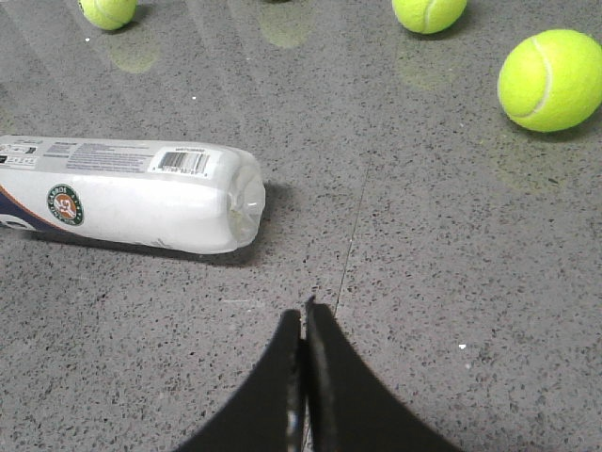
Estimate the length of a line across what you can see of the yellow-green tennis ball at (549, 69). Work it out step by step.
Physical span ~ 6.5 cm
Endpoints: (549, 30), (549, 131)
Span in the image = 131 - 30 = 101 px
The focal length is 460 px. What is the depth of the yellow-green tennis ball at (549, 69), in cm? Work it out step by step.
Distance from the camera = focal length * physical span / span in the image = 460 * 6.5 / 101 = 29.6 cm
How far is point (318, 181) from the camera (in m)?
0.349
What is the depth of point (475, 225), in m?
0.293
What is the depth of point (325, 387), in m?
0.079
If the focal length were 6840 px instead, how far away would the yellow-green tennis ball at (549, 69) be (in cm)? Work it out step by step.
Distance from the camera = focal length * physical span / span in the image = 6840 * 6.5 / 101 = 440.2 cm
